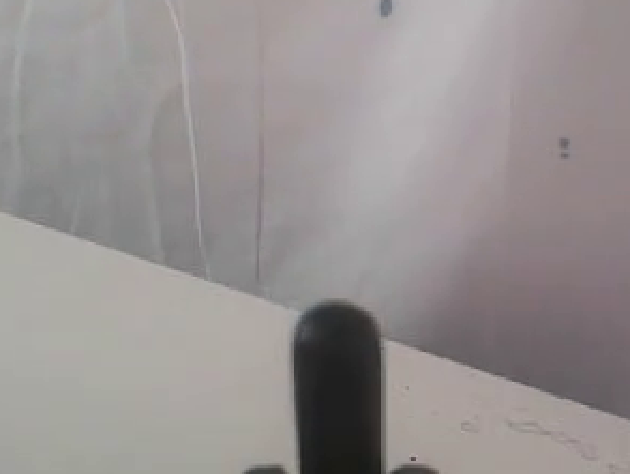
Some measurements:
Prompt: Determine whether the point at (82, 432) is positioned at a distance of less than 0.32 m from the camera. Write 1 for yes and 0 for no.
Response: 0

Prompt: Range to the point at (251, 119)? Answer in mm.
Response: 649 mm

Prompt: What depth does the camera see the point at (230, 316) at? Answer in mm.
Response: 573 mm

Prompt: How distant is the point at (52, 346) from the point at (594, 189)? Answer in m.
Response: 0.291 m

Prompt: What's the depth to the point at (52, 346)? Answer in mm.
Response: 549 mm

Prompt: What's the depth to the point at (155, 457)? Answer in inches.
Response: 19.0 in

